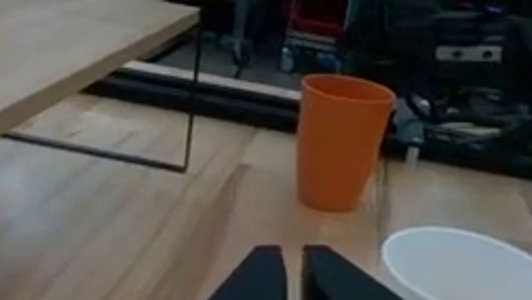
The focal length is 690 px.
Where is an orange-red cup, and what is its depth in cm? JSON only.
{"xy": [347, 104], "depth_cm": 54.3}
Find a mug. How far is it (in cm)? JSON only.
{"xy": [478, 284], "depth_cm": 33.9}
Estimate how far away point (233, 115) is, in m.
0.785
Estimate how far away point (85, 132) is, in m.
0.681
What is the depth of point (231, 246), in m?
0.505
